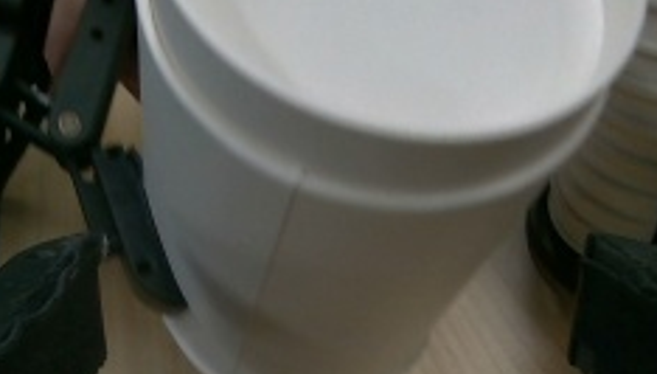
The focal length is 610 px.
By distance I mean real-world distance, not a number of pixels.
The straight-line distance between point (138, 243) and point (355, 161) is 74 mm.
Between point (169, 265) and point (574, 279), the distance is 177 mm.
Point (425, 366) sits 242 mm from the camera.
